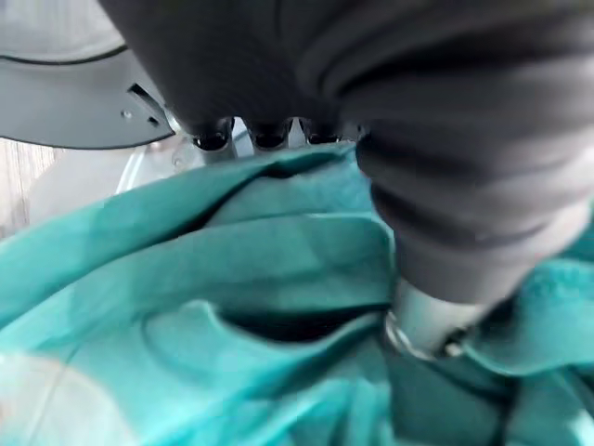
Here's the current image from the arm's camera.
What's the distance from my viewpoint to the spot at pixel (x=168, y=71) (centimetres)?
roughly 7.4 cm
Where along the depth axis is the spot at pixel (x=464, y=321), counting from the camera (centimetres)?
roughly 8.5 cm
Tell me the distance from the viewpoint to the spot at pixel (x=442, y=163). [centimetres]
roughly 5.7 cm
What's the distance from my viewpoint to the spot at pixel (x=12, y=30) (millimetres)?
roughly 173 mm
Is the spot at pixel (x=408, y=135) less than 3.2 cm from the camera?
no
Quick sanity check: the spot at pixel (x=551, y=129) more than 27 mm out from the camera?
yes
